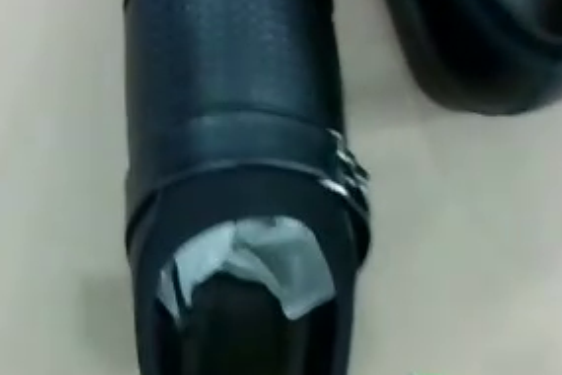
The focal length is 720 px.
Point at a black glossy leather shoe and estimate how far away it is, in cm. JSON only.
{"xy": [247, 190], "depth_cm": 20.6}
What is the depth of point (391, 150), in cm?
30.4
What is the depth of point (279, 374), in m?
0.22
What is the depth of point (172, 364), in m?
0.22
